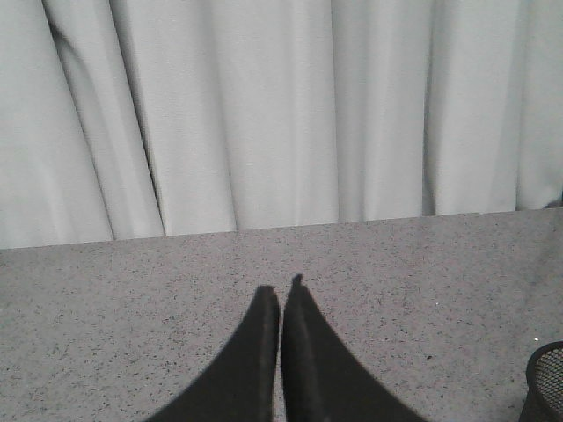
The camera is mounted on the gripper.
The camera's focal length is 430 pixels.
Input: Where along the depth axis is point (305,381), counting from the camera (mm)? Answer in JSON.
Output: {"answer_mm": 71}
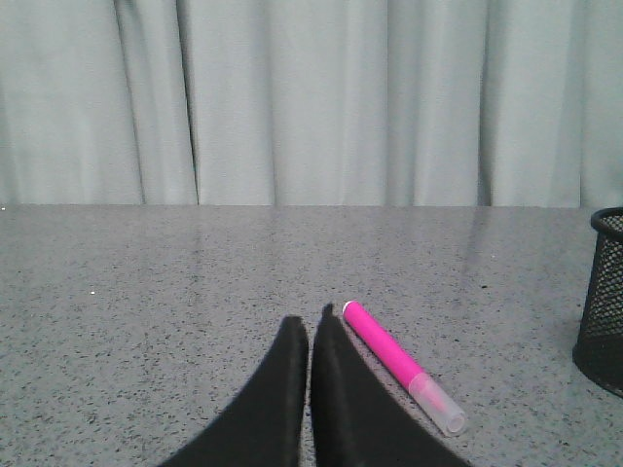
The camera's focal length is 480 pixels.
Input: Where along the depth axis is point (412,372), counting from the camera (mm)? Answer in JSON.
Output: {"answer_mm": 273}
